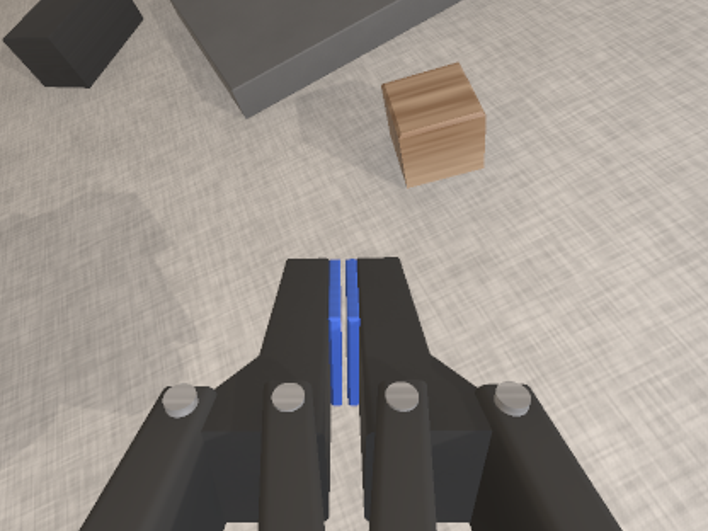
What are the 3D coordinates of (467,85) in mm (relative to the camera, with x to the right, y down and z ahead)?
(47, -76, 195)

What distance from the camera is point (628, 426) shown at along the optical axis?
15.9 centimetres

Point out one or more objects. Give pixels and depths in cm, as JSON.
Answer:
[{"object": "block", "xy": [75, 29], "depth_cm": 29.5}, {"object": "cube", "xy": [434, 125], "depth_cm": 18.8}]

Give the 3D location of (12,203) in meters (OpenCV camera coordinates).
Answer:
(-0.207, -0.038, 0.271)

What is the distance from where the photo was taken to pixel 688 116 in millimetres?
210

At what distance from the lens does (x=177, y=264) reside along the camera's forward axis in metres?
0.225

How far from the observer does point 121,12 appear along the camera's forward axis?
0.327 metres

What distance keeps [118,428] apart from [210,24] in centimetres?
23.9

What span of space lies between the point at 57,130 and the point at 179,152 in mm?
107

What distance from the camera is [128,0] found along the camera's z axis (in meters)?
0.330

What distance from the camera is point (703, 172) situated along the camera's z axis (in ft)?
0.642

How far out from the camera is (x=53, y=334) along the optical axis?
21.9 cm

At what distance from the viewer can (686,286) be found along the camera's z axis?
0.578 feet
